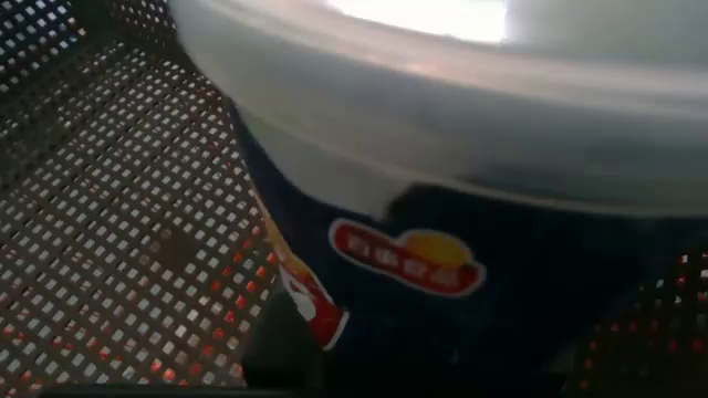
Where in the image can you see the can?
(465, 276)

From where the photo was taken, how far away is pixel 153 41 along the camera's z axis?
332mm

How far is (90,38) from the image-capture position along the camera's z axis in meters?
0.330
